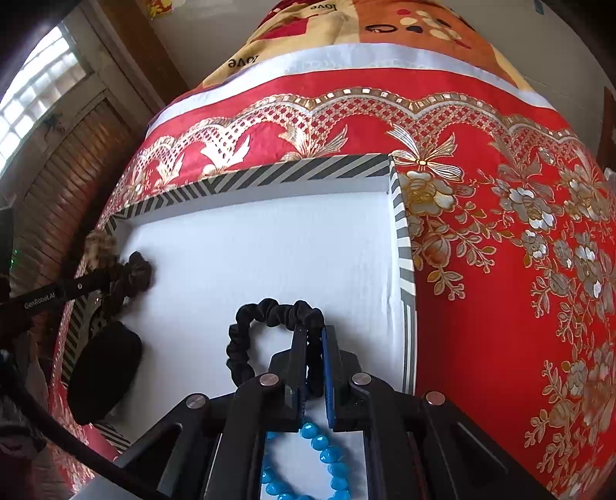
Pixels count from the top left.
Estimate the distance between the camera and the surface at <277, 315>.
Roughly 13.7 centimeters
I'd like to know how much farther the surface at <238, 269> is than the surface at <397, 326> from where the camera is.
Roughly 4.6 centimeters
Find the depth of the surface at <435, 196>.
Roughly 15.7 centimeters
